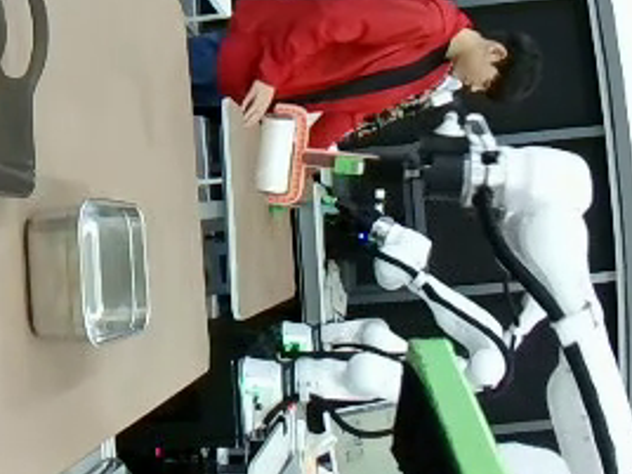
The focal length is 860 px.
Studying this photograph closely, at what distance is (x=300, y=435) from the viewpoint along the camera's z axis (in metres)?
2.848

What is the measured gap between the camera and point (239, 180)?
2.361 m

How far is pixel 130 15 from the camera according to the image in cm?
103.3

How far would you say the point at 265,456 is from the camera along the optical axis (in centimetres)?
236.5

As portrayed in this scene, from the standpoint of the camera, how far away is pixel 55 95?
2.551 ft

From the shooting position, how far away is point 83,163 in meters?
0.836

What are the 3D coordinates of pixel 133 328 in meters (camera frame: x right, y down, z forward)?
(-0.172, 0.090, 0.807)

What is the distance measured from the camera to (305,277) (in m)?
3.537

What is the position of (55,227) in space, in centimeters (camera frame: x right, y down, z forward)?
(-21.2, -0.6, 68.0)

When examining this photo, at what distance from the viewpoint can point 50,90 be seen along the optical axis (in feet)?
2.497

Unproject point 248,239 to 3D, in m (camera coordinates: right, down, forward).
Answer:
(-0.191, 0.008, 2.457)

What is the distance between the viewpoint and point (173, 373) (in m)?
1.120

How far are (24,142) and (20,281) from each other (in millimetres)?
116
